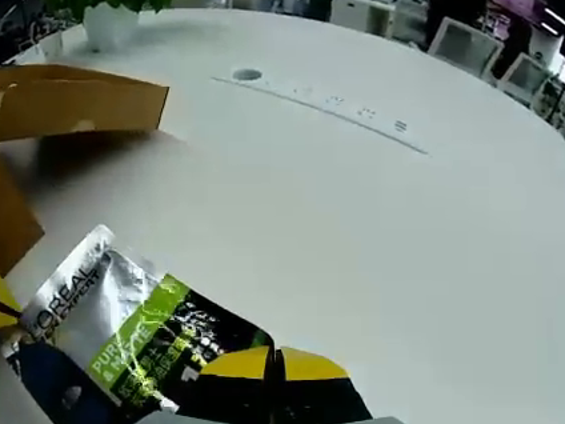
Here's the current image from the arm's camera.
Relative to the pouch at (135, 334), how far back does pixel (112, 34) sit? about 0.346 meters
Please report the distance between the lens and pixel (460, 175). about 0.248 meters
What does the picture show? A gripper with yellow and black fingers is over a white table holding a shiny silver, green and black packet, a piece of brown cardboard and a potted plant, with office chairs in the background.
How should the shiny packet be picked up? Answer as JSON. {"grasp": "pinch gently by an edge", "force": "light", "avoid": "puncturing or squeezing it hard"}
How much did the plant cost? Can't tell from the photo.
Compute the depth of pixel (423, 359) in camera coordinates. about 0.129 meters
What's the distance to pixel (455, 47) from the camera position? about 1.280 meters
